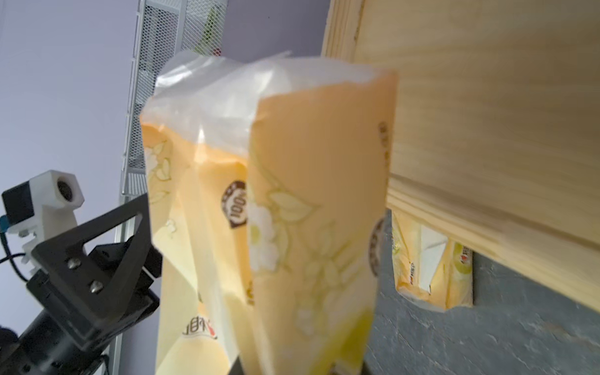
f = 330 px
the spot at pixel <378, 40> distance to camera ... 9.5 in
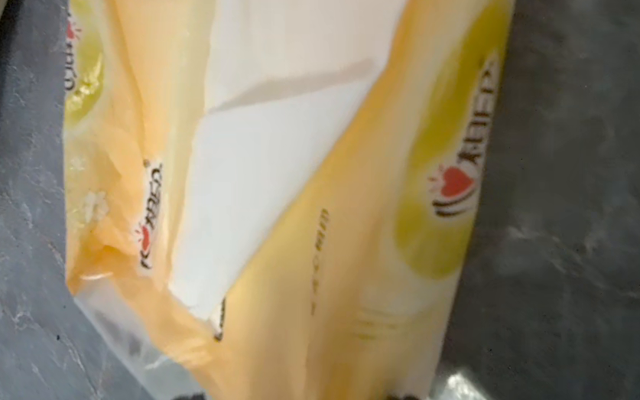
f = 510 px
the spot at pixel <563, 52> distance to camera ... 3.9 in
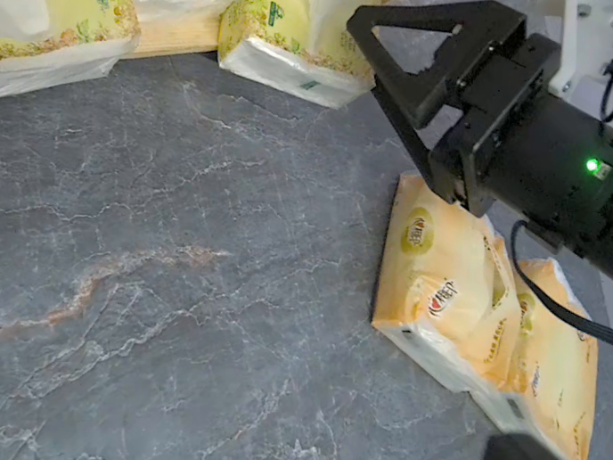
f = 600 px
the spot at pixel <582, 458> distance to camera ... 21.5 in
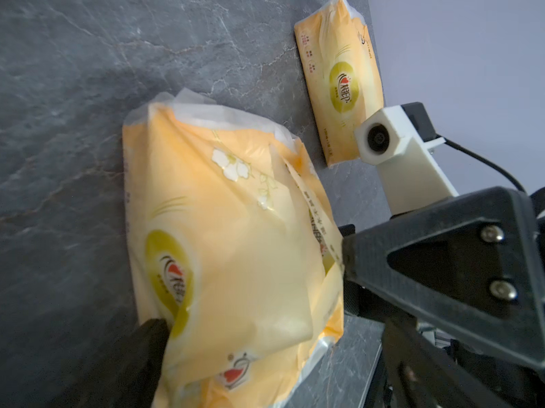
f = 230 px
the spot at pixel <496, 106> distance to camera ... 16.3 in
